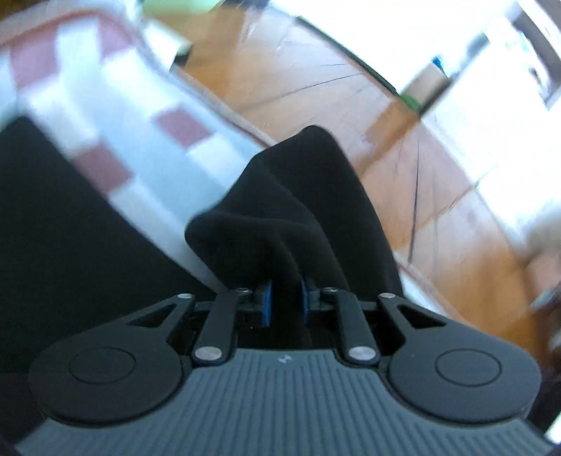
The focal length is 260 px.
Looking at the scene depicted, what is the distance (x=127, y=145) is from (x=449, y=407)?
12.19 inches

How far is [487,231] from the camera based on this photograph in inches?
29.60

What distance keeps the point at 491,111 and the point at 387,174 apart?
1.04 metres

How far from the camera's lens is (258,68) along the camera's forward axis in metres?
0.49

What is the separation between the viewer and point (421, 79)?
1.06 metres

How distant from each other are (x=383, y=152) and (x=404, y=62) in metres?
0.95

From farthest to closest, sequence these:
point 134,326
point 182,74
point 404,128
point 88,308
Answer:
point 404,128 → point 182,74 → point 88,308 → point 134,326

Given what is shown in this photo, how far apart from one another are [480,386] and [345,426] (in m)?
0.04

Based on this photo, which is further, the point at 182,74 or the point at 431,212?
the point at 431,212

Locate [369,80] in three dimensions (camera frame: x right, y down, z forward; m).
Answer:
(0.385, -0.697, 1.004)

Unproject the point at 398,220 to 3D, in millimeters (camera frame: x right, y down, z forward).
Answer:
(193, -19, 418)

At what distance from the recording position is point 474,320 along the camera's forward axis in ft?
1.31

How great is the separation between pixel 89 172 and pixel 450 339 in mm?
285

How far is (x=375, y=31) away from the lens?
1.03m

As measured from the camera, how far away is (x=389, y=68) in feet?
3.65

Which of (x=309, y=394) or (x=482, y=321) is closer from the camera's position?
(x=309, y=394)

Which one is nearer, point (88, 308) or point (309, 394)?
point (309, 394)

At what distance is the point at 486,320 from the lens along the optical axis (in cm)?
43.1

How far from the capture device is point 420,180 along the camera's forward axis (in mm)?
587

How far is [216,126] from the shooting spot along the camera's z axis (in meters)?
0.31

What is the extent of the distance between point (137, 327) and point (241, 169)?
0.792ft

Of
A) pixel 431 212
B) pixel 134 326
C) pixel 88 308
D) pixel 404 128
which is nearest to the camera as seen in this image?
pixel 134 326

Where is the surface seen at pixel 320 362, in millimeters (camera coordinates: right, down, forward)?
(9, 34, 61)
